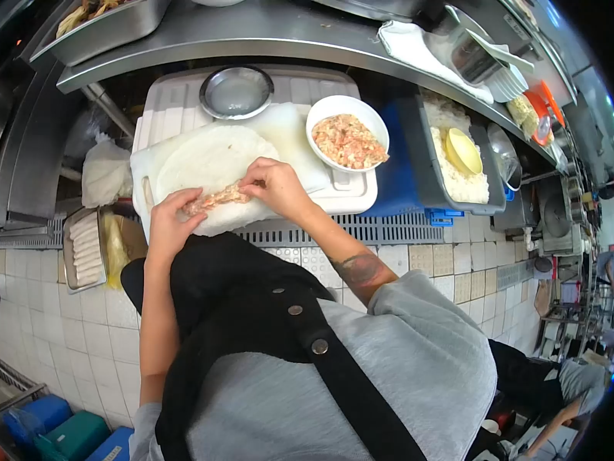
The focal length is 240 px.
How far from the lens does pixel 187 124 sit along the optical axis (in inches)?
16.75

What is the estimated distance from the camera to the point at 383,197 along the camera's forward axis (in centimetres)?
126.2

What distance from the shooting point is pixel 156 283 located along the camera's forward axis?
0.300 meters

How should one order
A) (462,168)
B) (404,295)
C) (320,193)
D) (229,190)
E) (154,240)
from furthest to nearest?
(462,168), (320,193), (229,190), (154,240), (404,295)

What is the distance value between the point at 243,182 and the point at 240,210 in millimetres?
52

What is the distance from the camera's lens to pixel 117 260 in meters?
0.616

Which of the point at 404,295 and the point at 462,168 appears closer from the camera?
the point at 404,295

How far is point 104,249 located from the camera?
1.965ft

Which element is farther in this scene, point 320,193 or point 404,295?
point 320,193

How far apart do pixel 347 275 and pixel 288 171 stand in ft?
0.628

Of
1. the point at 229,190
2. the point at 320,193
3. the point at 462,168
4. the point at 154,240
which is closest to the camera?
the point at 154,240

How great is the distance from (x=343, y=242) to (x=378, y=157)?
0.184 meters

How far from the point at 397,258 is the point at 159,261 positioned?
3.995 ft

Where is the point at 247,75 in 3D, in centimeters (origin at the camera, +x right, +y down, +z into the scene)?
(-11.9, -34.5, 43.0)

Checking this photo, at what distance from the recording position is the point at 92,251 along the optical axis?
587 millimetres

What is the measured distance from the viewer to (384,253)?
125.0cm

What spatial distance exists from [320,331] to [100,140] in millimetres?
942

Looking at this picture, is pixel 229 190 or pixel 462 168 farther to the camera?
pixel 462 168

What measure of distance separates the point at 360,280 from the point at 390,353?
0.209 metres

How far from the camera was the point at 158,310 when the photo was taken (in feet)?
0.973

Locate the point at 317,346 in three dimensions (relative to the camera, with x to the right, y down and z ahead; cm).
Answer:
(1.1, 9.8, 18.6)

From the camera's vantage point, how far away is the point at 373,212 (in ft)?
4.070

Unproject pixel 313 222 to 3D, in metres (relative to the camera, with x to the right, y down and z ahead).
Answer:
(0.009, -0.012, 0.369)
